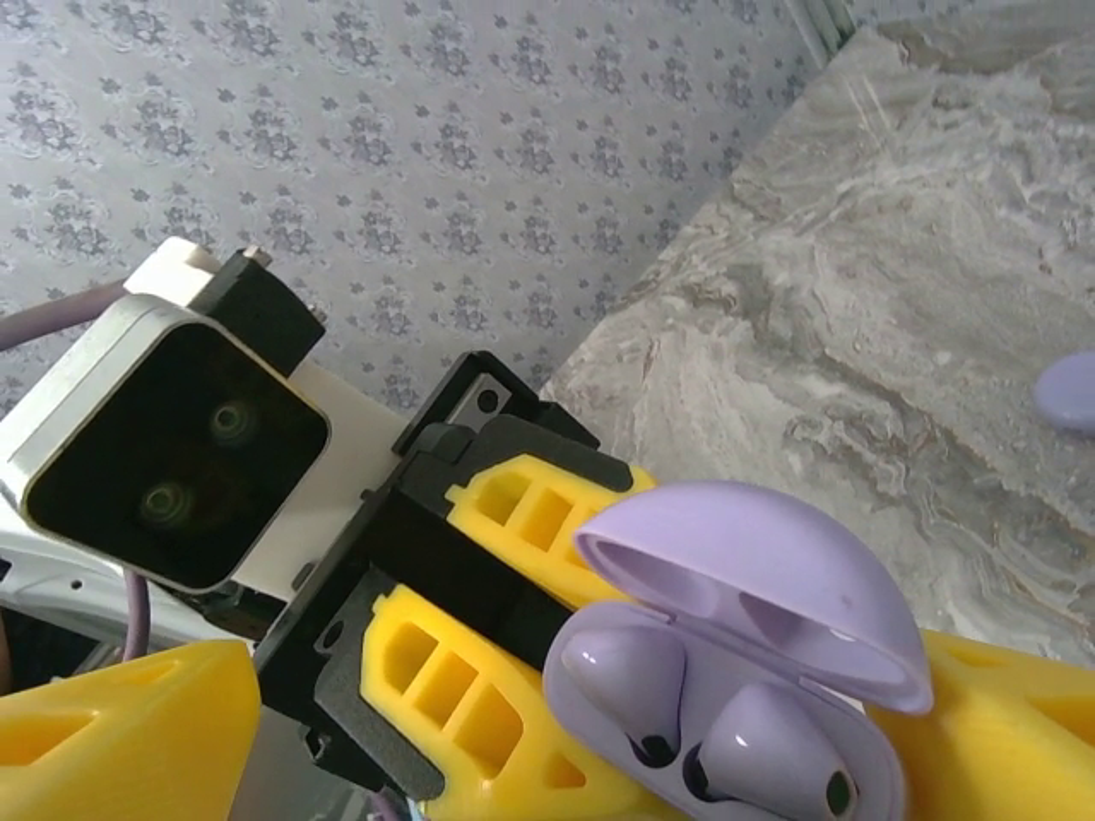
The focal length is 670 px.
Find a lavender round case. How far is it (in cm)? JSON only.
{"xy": [774, 597], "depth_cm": 6.9}
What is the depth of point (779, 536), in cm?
7.3
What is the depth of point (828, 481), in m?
0.440
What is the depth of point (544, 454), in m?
0.131
